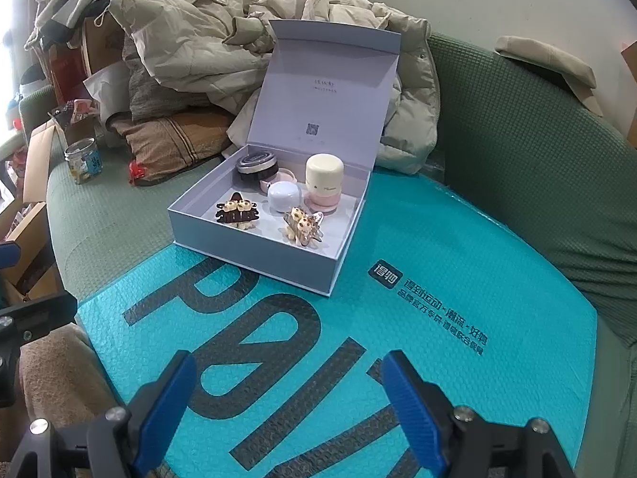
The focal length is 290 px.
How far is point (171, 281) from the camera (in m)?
0.33
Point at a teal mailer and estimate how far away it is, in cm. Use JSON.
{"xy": [458, 374], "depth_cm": 26.9}
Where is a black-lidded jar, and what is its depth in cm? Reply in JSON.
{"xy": [256, 165], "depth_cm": 42.6}
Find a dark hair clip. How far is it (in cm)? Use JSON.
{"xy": [238, 214], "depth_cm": 38.0}
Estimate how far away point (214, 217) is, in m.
0.41
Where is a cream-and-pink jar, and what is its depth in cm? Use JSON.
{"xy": [323, 181], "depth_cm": 37.8}
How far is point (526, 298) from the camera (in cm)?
33.8
